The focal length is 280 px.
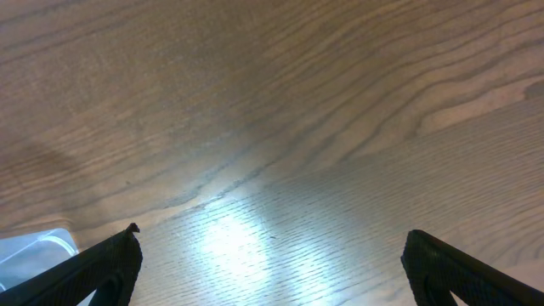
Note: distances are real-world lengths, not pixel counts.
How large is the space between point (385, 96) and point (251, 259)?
0.712ft

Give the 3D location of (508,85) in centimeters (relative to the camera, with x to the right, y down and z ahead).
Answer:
(22.1, -6.1, 25.3)

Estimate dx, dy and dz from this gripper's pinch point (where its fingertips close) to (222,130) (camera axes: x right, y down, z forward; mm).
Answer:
(-45, -55, 171)

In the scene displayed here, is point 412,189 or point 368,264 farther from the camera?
point 368,264

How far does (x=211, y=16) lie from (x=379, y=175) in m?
0.218

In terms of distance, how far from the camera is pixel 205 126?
26.5 cm

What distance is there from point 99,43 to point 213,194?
0.573 ft

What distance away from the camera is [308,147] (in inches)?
10.59

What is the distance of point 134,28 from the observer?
0.798 ft

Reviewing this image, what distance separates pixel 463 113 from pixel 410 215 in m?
0.113

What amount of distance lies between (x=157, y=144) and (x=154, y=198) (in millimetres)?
58

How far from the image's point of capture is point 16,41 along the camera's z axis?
9.72 inches

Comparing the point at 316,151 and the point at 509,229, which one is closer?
the point at 316,151

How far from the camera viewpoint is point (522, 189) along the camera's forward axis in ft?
0.914

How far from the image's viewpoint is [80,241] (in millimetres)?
297

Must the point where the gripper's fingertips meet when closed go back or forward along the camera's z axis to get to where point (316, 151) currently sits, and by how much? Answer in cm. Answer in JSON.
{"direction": "forward", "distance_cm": 17.5}

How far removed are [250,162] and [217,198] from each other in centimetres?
5.2

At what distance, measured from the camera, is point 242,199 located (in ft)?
0.929

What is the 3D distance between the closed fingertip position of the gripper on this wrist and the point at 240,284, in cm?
24.5

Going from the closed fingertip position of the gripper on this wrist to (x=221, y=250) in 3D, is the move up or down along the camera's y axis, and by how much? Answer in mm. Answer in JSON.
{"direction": "down", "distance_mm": 72}

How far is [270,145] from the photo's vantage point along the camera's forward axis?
0.882 ft

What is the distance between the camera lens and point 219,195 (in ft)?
0.925

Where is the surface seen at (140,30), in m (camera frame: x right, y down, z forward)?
(-0.115, -0.108, 0.244)

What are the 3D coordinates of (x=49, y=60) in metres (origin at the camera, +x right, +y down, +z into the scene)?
(-0.202, -0.084, 0.251)

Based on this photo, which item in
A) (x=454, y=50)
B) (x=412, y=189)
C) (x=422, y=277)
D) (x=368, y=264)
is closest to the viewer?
(x=422, y=277)

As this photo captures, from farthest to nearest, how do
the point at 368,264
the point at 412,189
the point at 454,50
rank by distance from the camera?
the point at 368,264, the point at 412,189, the point at 454,50
